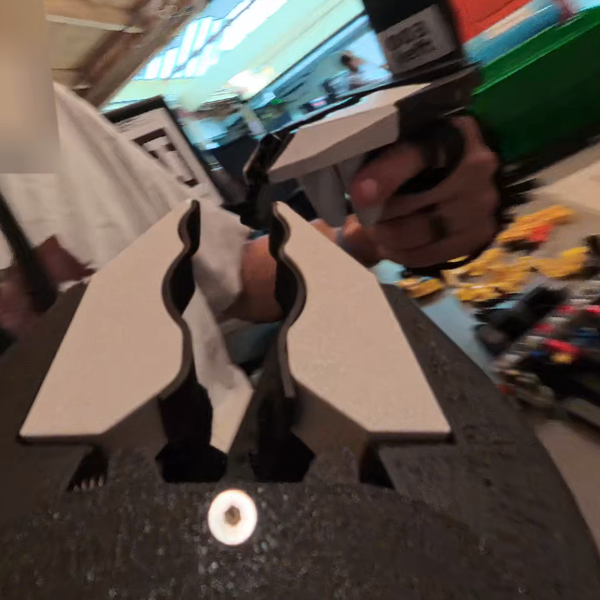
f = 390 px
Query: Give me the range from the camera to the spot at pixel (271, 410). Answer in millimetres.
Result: 313
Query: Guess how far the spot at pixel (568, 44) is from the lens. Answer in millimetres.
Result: 446
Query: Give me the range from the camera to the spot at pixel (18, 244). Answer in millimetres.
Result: 248
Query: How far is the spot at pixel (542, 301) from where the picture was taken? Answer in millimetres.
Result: 263
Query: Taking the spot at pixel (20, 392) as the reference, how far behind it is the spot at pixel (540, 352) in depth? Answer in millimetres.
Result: 162
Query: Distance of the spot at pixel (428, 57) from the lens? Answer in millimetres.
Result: 235
